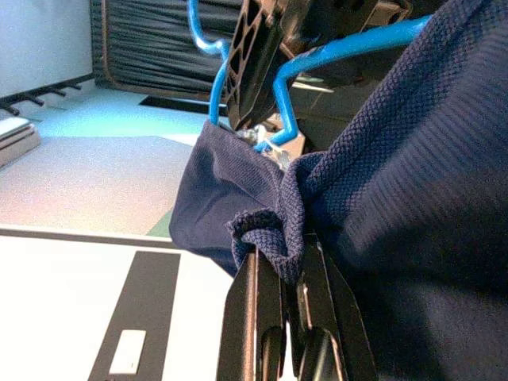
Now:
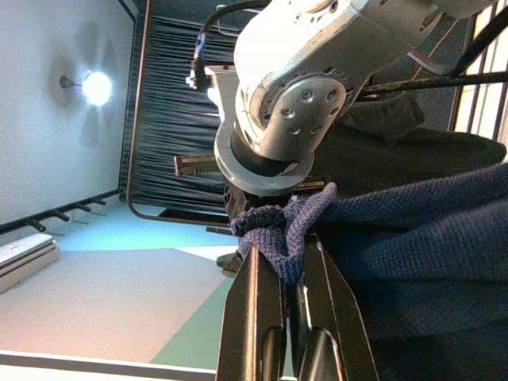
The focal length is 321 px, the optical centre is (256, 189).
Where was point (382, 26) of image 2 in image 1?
out of view
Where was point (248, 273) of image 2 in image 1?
on the gripper
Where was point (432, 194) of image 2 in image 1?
on the gripper
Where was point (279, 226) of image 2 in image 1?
on the gripper
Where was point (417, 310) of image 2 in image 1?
on the gripper
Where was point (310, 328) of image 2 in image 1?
on the gripper
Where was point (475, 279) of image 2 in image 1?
on the gripper
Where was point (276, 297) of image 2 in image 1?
on the gripper
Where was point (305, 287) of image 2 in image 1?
on the gripper
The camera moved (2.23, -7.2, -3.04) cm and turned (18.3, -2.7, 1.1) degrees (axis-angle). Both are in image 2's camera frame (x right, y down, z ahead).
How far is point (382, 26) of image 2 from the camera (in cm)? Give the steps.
Match in image 1: out of view, so can't triangulate
Depth by eye: about 13.9 cm
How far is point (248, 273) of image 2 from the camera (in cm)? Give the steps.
Match in image 1: it moves with the camera, so can't triangulate
Depth by eye: about 7.3 cm
